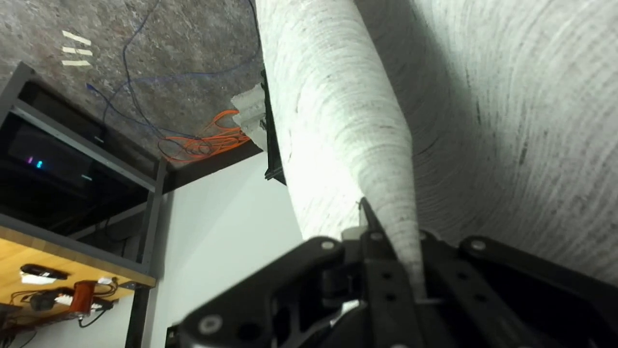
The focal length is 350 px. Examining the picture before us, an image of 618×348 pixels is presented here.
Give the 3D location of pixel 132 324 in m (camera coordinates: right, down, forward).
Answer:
(-0.869, 0.729, 1.730)

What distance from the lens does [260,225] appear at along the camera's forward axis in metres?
1.737

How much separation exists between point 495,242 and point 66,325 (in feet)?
7.895

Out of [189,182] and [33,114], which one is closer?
[33,114]

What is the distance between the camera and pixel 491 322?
0.255 feet

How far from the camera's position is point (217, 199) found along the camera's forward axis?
196.4 cm

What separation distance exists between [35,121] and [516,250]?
6.533 feet

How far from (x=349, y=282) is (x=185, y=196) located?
211.8cm

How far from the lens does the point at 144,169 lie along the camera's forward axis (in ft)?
7.000

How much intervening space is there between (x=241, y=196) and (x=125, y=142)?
78.0 centimetres

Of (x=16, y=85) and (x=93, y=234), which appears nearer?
(x=16, y=85)

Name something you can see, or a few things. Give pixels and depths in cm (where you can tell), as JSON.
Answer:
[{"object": "wooden desk", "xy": [73, 265], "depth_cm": 152.2}, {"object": "curtains", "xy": [337, 107]}]

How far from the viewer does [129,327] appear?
5.640 ft

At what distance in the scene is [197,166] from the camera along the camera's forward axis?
2177 mm

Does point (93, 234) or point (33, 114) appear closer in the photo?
point (33, 114)

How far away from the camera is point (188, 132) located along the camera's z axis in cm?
202.5

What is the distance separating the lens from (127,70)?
168.6cm

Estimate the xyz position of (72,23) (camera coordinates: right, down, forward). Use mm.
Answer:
(-1000, -633, 1491)
